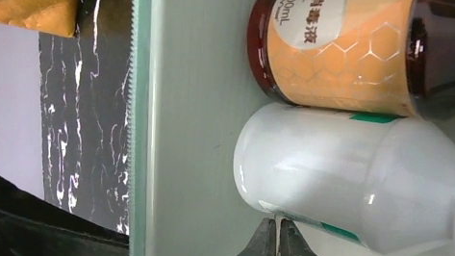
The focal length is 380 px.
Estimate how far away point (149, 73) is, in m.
0.11
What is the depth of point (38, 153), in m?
0.50
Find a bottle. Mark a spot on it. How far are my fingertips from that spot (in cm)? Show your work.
Where the fingertips would meet: pixel (279, 229), depth ≈ 14.9 cm
Bottle: pixel (381, 181), depth ≈ 10.5 cm
Ahead = object depth − fingertip depth = 10.5 − 14.9 = -4.4 cm
Right of the fingertips ≈ 2.9 cm
Down from the fingertips ≈ -1.9 cm
Straight-line distance = √(ahead² + right² + down²) = √((-4.4)² + 2.9² + (-1.9)²) = 5.6 cm
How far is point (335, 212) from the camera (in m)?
0.12
